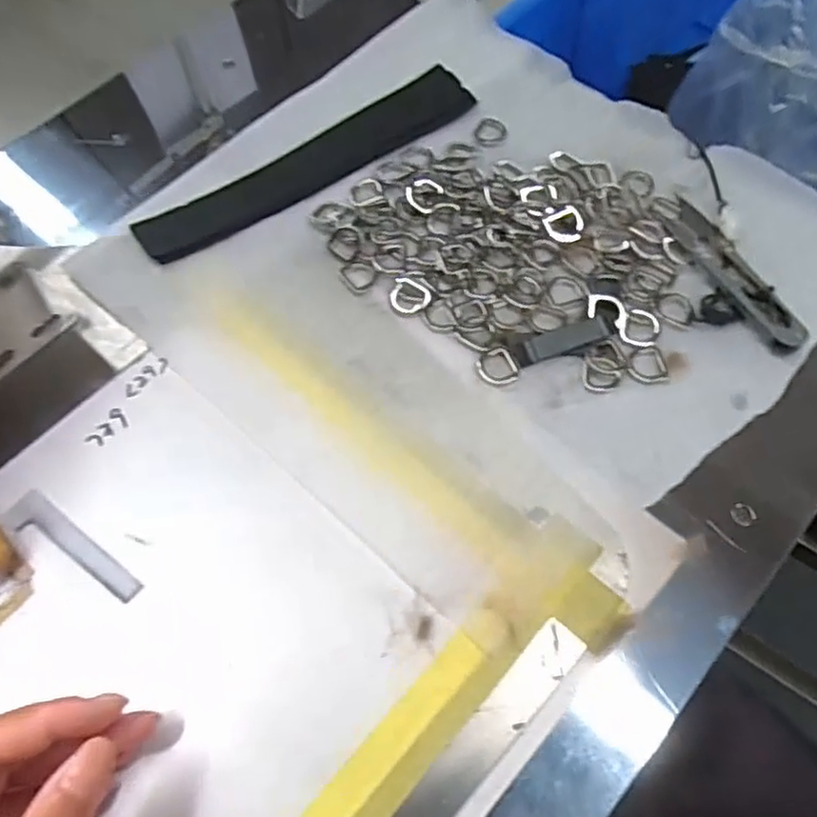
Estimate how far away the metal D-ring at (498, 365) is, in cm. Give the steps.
Edge pixels: (476, 368), (520, 368)
Physical size ≈ 2.1 cm
Apparent size = 520 - 476 = 44 px
Focal length ≈ 680 px
Distance = focal length * physical size / apparent size = 680 * 2.1 / 44 = 32.5 cm
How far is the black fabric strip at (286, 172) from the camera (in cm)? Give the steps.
Edge pixels: (144, 251), (461, 84)
Physical size ≈ 19.9 cm
Apparent size = sqrt((461 - 144)^2 + (251 - 84)^2) = 358 px
Distance = focal length * physical size / apparent size = 680 * 19.9 / 358 = 37.8 cm
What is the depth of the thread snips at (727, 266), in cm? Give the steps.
Edge pixels: (675, 205), (801, 347)
Physical size ≈ 9.4 cm
Apparent size = sqrt((801 - 675)^2 + (347 - 205)^2) = 190 px
Distance = focal length * physical size / apparent size = 680 * 9.4 / 190 = 33.6 cm
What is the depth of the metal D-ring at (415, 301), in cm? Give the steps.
Edge pixels: (388, 296), (432, 296)
Physical size ≈ 2.2 cm
Apparent size = 432 - 388 = 44 px
Distance = focal length * physical size / apparent size = 680 * 2.2 / 44 = 34.0 cm
